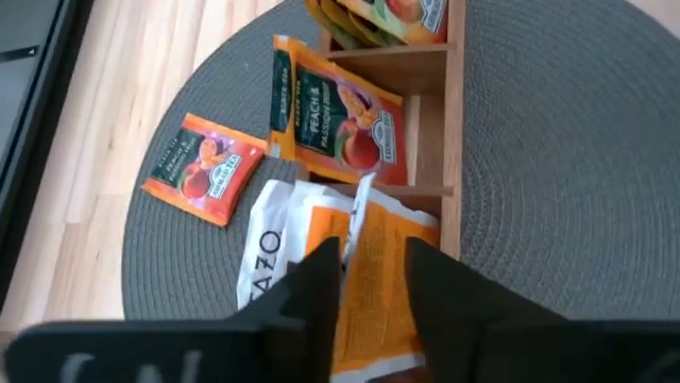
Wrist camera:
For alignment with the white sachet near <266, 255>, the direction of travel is left.
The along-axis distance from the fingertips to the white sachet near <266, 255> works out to 2.8 cm.
